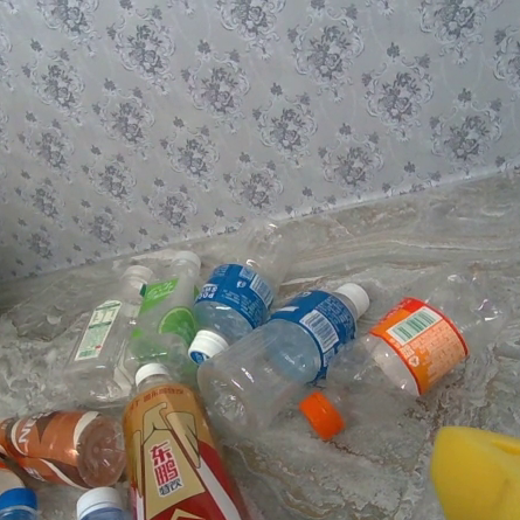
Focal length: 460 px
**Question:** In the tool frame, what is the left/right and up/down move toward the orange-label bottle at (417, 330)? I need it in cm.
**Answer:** right by 14.1 cm, down by 8.5 cm

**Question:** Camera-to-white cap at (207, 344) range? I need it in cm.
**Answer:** 38.5 cm

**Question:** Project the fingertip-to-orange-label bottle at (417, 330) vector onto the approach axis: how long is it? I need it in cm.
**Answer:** 18.7 cm

